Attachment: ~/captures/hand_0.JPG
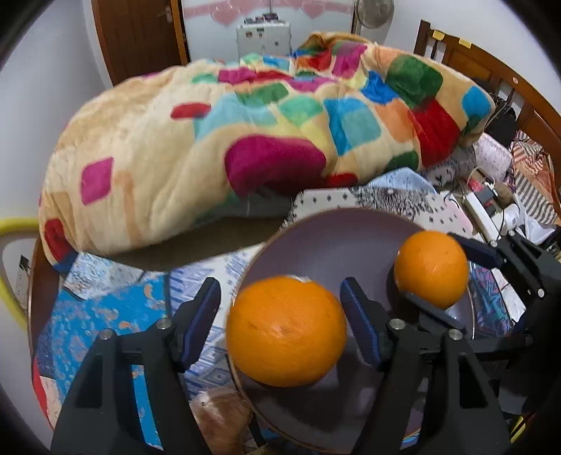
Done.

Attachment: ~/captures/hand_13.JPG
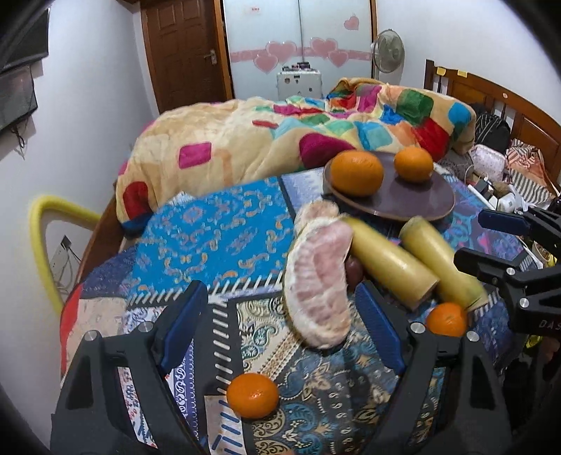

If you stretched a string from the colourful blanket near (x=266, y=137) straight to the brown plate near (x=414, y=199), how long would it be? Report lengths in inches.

16.1 inches

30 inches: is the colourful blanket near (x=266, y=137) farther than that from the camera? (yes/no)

no

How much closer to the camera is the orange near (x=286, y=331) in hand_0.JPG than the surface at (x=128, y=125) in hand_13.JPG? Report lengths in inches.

56.7 inches

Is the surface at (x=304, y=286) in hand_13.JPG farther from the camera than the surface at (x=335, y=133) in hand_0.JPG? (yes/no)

no

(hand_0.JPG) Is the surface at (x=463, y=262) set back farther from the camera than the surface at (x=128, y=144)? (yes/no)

no

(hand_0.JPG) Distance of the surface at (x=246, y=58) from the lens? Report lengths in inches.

26.4 inches

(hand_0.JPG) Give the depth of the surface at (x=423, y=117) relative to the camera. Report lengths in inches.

15.2 inches

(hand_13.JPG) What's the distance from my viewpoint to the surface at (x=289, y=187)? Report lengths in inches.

12.2 inches

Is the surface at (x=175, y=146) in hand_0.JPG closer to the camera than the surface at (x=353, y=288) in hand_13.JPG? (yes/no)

no

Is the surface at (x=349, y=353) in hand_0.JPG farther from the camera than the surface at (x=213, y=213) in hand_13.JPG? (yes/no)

no

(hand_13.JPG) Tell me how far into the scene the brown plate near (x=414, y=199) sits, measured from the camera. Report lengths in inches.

9.9 inches

